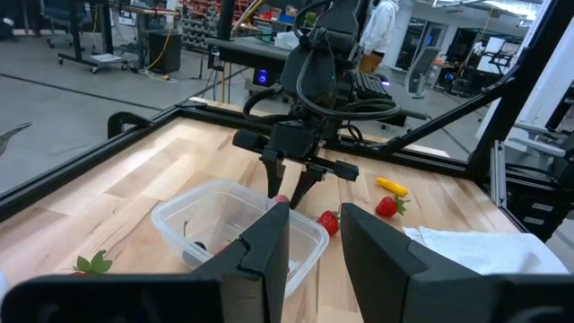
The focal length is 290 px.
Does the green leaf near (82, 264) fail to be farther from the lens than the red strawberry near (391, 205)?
Yes

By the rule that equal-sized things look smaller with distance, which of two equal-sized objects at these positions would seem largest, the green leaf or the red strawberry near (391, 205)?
The green leaf

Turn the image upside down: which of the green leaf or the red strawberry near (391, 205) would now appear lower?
The red strawberry

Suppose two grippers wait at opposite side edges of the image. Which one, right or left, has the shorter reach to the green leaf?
Left

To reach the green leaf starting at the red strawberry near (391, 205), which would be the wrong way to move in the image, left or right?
Right

